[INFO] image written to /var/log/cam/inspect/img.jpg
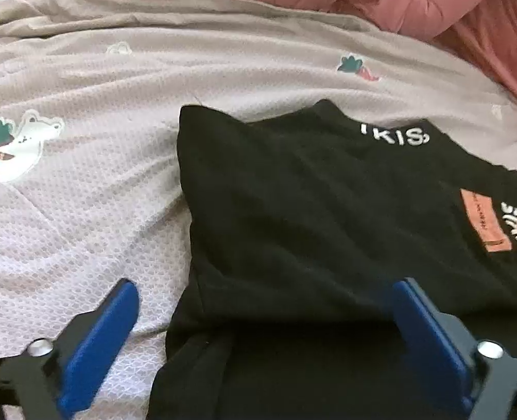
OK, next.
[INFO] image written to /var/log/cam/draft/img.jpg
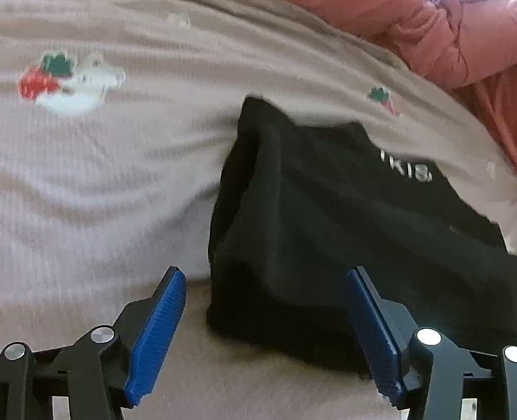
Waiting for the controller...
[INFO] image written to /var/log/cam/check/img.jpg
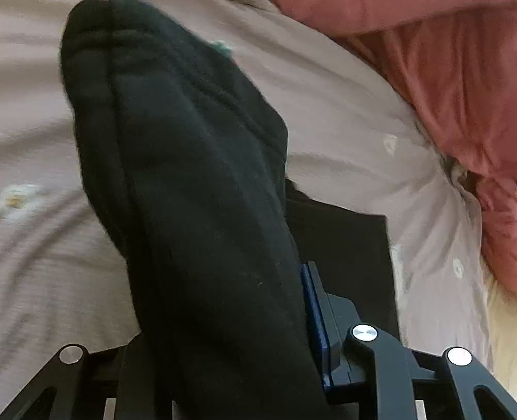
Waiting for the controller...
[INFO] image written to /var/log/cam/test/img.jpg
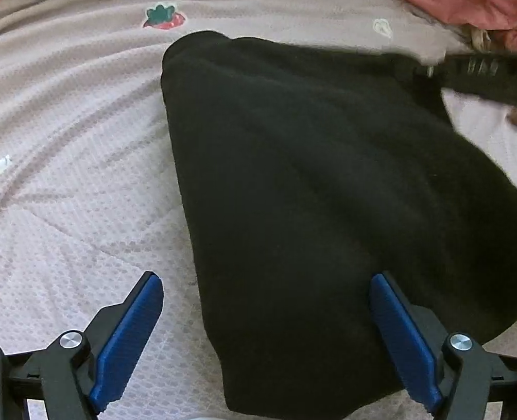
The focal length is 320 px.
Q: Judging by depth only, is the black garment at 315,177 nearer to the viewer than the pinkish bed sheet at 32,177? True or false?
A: True.
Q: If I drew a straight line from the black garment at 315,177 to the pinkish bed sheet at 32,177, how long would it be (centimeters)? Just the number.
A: 18.9
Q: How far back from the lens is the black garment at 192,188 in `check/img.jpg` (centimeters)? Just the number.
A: 6.9
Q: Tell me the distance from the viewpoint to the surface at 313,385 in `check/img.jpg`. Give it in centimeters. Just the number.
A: 6.6
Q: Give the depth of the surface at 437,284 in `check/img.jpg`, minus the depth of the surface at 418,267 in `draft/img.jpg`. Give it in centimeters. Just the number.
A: 21.2
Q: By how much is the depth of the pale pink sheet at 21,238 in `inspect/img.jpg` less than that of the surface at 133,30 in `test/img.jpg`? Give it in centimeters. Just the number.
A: 11.3
